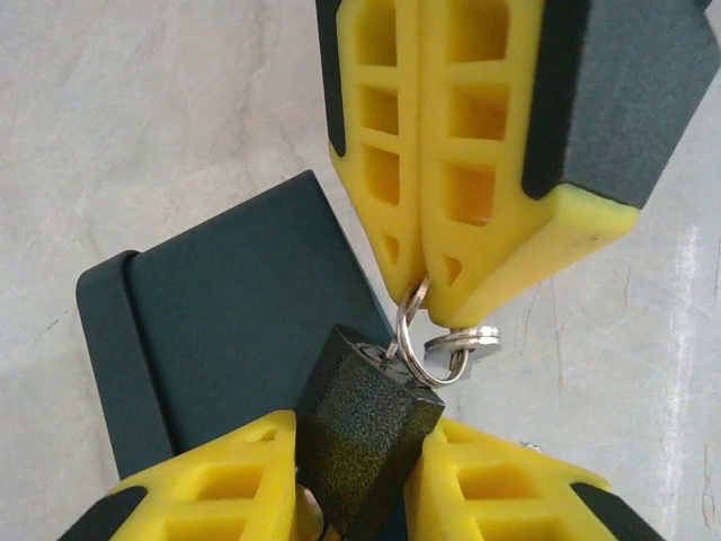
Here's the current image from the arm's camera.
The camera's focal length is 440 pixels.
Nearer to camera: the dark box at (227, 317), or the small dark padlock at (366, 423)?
Of the dark box at (227, 317) and the small dark padlock at (366, 423), the shallower in depth is the small dark padlock.

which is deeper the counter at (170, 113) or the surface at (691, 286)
When the counter at (170, 113) and the surface at (691, 286) are compared by camera distance, the farther is the counter at (170, 113).

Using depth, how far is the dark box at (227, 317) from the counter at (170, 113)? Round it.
A straight line from the dark box at (227, 317) to the counter at (170, 113) would be 24cm long.

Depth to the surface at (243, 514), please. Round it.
The surface at (243, 514) is at a depth of 6cm.

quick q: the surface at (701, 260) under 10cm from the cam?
no

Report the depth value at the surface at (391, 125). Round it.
Looking through the camera, the surface at (391, 125) is about 8cm away.

